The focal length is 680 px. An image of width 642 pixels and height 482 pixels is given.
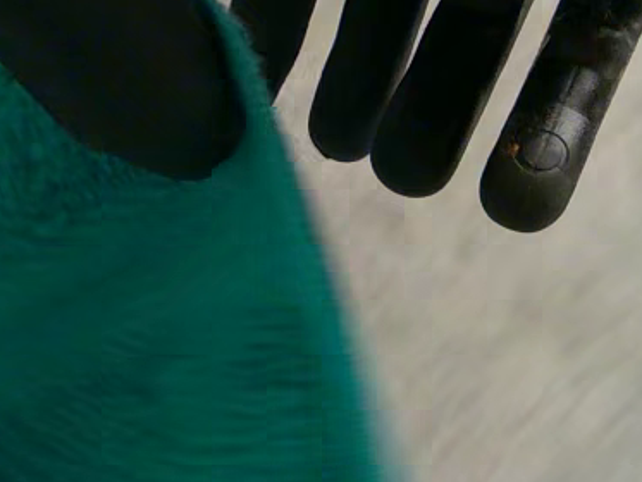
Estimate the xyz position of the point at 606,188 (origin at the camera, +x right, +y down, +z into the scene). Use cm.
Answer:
(25.4, -4.7, 60.2)

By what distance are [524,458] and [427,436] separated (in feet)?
0.28

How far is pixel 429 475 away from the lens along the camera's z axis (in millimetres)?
563

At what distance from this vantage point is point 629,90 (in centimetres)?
61.4

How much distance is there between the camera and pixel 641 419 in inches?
23.10

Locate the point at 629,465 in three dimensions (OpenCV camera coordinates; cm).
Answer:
(26.1, 19.0, 58.2)

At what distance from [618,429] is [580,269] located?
13.9 cm

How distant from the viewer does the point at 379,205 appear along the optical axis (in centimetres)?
58.0

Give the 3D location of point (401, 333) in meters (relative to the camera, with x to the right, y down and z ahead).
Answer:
(0.067, 0.076, 0.570)

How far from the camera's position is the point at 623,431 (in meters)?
0.58

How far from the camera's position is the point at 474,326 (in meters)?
0.57

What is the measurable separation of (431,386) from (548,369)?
0.10 metres

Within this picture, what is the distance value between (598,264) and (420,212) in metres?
0.16

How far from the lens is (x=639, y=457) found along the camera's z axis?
584mm

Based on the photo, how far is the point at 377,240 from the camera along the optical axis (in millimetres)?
576

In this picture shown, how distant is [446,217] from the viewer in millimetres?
584
